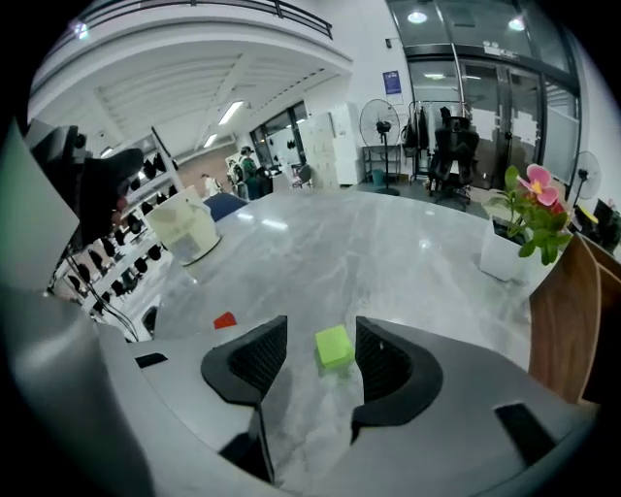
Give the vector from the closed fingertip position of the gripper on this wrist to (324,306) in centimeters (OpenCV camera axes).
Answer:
(1.4, 2.5, 8.0)

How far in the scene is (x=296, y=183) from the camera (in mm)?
3819

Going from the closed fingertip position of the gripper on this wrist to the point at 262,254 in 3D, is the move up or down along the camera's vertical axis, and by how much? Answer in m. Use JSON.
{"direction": "up", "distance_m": 0.036}

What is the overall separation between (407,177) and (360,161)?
3.308 ft

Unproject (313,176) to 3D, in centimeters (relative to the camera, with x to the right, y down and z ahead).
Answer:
(-13.4, -183.7, 358.1)

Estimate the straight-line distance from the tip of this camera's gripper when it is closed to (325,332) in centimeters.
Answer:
4.4

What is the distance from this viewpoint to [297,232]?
34.9 centimetres

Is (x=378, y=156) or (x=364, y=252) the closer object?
(x=364, y=252)

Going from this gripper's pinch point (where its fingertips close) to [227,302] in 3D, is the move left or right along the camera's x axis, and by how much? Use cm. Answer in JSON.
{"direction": "left", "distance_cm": 15.3}

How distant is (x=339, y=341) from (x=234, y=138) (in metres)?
6.81

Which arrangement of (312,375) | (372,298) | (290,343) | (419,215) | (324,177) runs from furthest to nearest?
(324,177) → (419,215) → (372,298) → (290,343) → (312,375)

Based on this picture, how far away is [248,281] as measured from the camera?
0.25 meters

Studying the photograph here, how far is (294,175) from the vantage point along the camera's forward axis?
452.6 cm

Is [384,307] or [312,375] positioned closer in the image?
[312,375]

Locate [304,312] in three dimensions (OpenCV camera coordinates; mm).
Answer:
(-20, 87, 186)

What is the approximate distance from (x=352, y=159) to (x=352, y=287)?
311.9 centimetres

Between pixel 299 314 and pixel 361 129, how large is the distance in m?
3.57

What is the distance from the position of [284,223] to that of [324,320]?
30.0cm

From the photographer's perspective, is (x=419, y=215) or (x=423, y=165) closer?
(x=419, y=215)

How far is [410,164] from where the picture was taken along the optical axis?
93.91 inches

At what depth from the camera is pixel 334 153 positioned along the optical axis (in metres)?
2.87

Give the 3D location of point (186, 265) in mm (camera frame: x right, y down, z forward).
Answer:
(-409, 57, 362)

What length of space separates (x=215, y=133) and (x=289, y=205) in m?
5.53

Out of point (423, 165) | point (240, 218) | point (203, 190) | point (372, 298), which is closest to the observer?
point (372, 298)

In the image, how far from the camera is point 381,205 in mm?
364

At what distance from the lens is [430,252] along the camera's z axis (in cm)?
20.8

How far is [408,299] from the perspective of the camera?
16.3 centimetres
